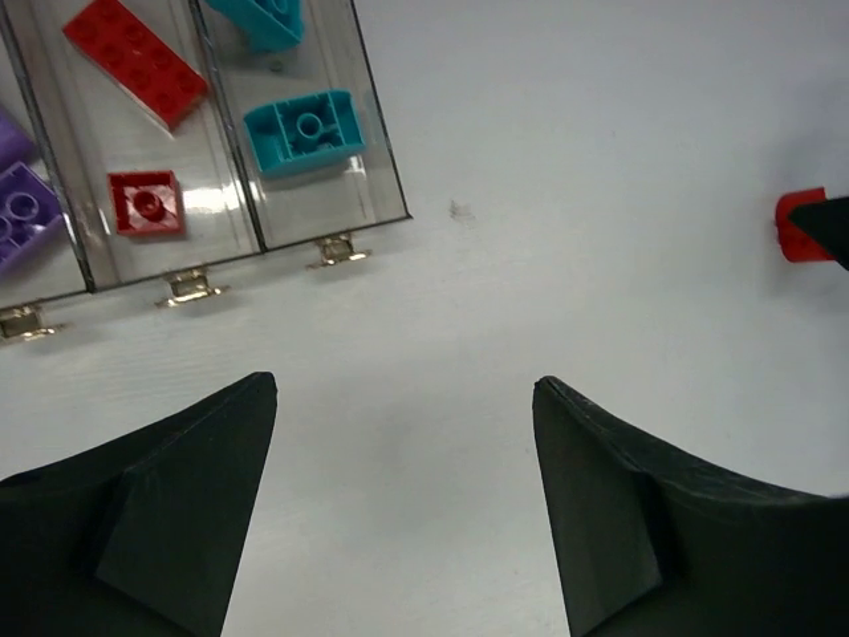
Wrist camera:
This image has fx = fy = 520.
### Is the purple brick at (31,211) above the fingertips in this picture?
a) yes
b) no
a

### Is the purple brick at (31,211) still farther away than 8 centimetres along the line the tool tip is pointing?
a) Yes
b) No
a

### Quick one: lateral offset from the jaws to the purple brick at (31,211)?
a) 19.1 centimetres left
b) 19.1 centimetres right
a

